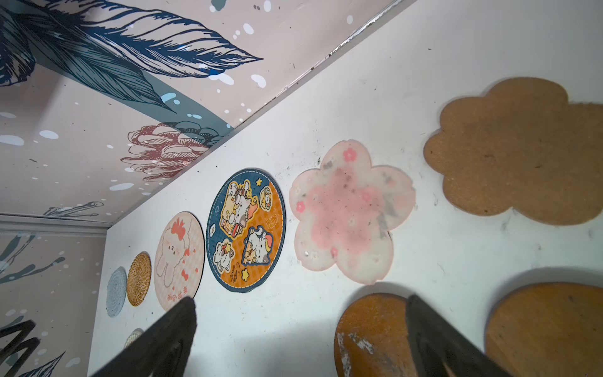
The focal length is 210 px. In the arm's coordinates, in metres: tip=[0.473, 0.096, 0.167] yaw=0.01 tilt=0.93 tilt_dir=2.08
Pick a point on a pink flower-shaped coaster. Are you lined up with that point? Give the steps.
Pink flower-shaped coaster: pixel (350, 200)
Spot straight below the gripper: (381, 281)
Error right in the picture ≈ -0.026 m
Error up in the picture ≈ 0.081 m
Picture right, in the arm's axes = (cos(yaw), sin(yaw)) = (cos(0.01), sin(0.01)) = (1.000, 0.010)
Picture up, in the arm's axes = (-sin(yaw), cos(yaw)) = (-0.010, 1.000)
Move = error right * picture right + error up * picture up = -0.026 * (1.000, 0.010) + 0.081 * (-0.010, 1.000) = (-0.027, 0.081) m
Target = tip + move = (0.473, 0.096) + (-0.027, 0.081) = (0.446, 0.177) m
Length of the move = sqrt((-0.027)^2 + 0.081^2) = 0.085 m
Lined up (within 0.02 m)? 0.085 >= 0.02, so no
